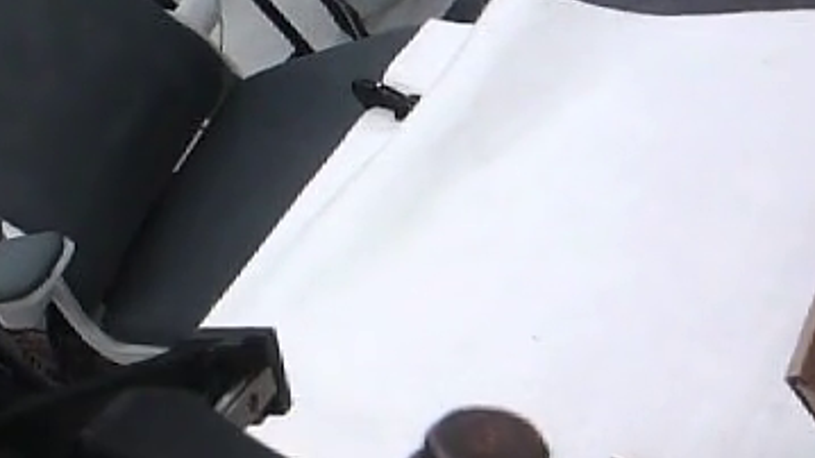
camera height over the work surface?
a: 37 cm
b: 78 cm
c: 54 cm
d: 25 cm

a

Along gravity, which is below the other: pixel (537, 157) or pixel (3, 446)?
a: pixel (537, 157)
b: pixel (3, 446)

a

